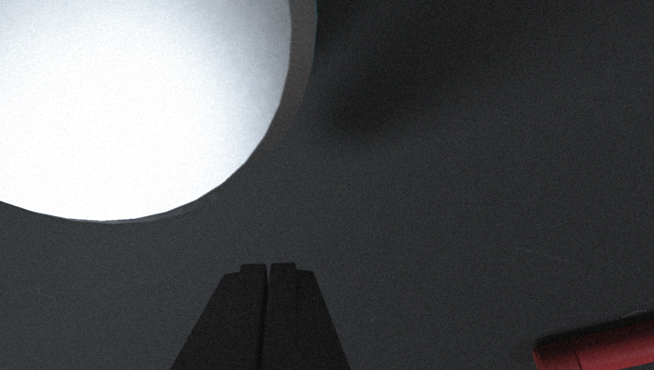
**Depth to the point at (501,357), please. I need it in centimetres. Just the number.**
17.7

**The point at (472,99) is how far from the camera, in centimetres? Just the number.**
12.0

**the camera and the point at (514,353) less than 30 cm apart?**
Yep.

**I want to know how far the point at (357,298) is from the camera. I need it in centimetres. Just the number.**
15.8

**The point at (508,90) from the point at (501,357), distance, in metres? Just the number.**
0.106

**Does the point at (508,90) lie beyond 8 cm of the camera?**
Yep.

